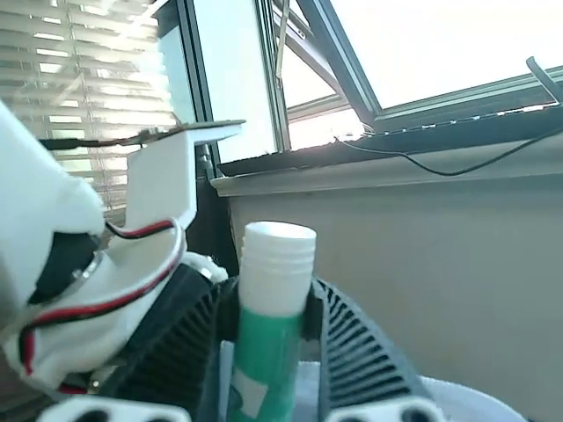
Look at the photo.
(1) In this photo, does the point at 427,221 lie less than 10 inches from the point the shot was taken from?
Solution: no
(2) Need depth of the point at 284,16 from the camera. Measure in inches. Use a full sentence.
Solution: Measured from the camera, the point at 284,16 is 27.2 inches away.
(3) Does the point at 157,369 sit beyond the 1.6 inches mark from the camera?
Solution: yes
(4) How much distance separates the camera from the point at 488,34? Measure in inches. Use a full sentence.
Solution: The depth of the point at 488,34 is 24.2 inches.
